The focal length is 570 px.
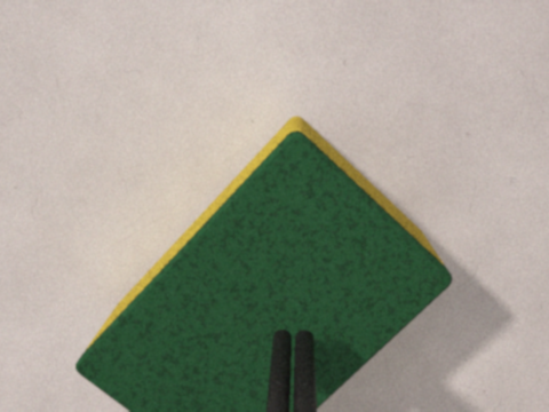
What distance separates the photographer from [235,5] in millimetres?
173

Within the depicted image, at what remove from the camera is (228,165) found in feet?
0.611

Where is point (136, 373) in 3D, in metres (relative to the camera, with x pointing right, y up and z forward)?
(-0.038, -0.047, 0.162)

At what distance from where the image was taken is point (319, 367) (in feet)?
0.524

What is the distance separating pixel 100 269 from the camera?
0.198 metres

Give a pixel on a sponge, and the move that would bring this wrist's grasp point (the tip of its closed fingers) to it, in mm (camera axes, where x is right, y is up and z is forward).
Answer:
(267,282), offset (-7, 17, 6)

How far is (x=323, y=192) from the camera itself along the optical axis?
0.146 m

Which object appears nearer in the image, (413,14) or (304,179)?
(304,179)

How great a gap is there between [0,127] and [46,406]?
0.333ft

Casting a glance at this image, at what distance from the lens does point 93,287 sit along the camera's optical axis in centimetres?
20.0

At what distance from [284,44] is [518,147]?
8.2 centimetres

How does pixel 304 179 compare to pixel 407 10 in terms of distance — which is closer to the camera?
pixel 304 179

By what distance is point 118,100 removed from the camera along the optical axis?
18.2 centimetres

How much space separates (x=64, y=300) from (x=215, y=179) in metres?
0.068

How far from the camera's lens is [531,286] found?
0.193m

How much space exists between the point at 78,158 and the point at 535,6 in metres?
0.151

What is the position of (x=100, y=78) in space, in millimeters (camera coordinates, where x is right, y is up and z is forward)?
(-54, 40, 180)
